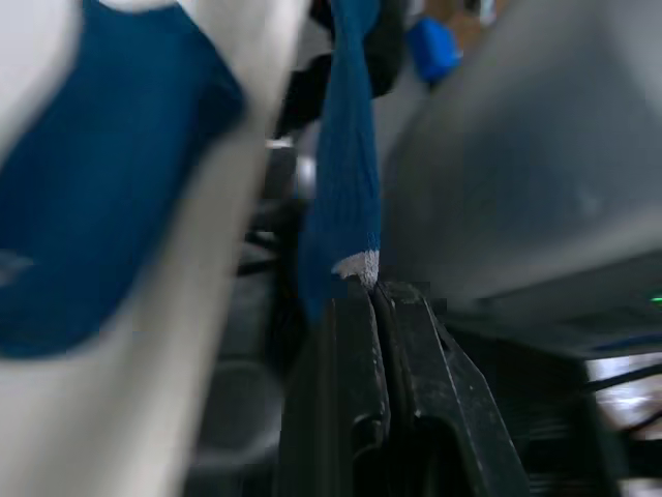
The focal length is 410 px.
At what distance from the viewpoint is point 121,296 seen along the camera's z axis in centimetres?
17.5

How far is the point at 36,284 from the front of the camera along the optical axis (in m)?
0.156

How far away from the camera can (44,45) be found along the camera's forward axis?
194mm

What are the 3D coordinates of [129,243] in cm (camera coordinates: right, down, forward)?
(-9.0, -0.2, 18.3)

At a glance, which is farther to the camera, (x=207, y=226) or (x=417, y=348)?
(x=207, y=226)

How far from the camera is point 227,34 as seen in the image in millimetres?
272

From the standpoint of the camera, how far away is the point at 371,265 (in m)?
0.094

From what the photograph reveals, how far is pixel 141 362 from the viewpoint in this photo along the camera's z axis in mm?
173

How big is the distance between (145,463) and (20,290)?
0.270ft

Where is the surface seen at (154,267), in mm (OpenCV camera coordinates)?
(-82, 9, 190)

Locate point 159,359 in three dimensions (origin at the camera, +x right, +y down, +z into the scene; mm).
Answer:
(-74, 48, 178)

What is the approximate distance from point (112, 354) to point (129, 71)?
0.475ft

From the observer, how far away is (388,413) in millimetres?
57

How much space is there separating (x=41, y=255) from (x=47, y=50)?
106 millimetres

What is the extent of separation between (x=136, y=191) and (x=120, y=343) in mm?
70

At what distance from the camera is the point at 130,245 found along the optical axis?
18.2cm

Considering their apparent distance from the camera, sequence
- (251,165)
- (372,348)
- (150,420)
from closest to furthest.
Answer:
(372,348)
(150,420)
(251,165)

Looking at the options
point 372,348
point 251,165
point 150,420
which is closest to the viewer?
point 372,348

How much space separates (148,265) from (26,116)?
0.082m

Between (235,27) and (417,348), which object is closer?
(417,348)

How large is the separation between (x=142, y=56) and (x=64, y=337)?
0.153m

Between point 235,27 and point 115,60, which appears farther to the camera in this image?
point 235,27

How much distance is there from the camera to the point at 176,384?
0.178 m
